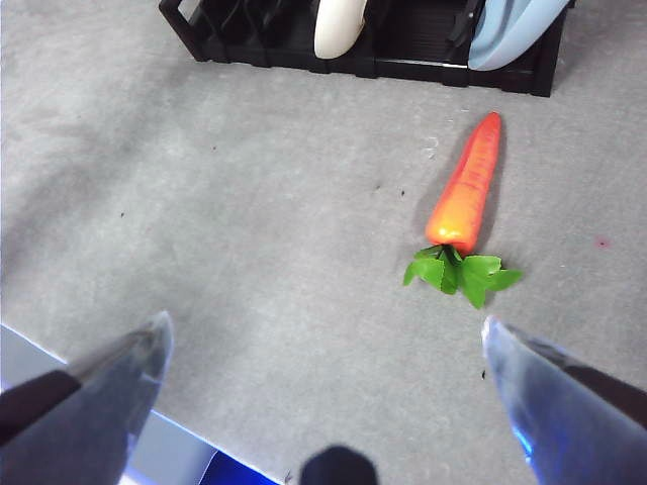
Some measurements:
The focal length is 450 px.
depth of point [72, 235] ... 50.4 centimetres
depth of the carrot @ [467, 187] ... 36.2 centimetres
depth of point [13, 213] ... 54.6 centimetres
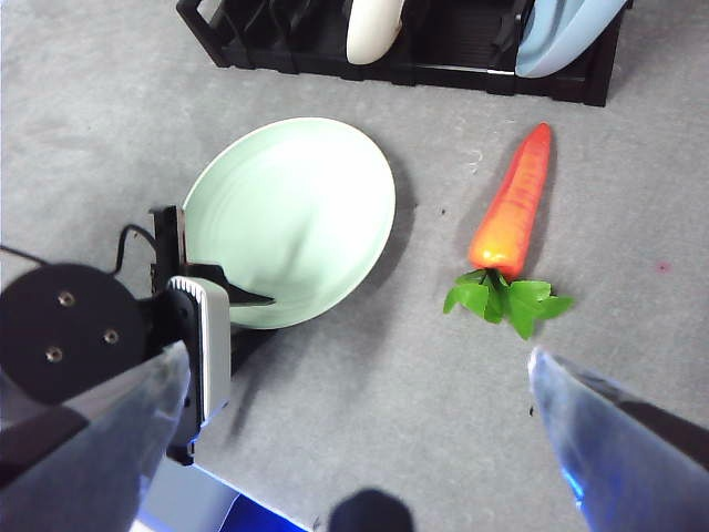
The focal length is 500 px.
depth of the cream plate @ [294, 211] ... 45.2 centimetres
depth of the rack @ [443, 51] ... 46.5 centimetres
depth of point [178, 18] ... 61.9 centimetres
